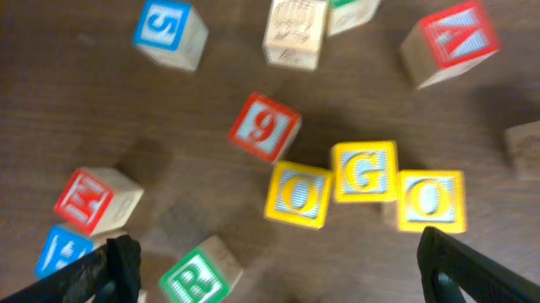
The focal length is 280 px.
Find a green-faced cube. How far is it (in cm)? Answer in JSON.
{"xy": [201, 279], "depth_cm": 14.7}
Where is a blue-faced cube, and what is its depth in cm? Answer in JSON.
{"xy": [171, 34], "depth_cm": 16.2}
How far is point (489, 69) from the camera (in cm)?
16.6
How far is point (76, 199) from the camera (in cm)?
16.1
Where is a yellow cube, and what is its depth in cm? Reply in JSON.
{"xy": [300, 183], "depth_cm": 14.4}
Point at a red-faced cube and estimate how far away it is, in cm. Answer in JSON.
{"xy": [268, 122], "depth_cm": 15.0}
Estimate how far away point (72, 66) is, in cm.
20.6
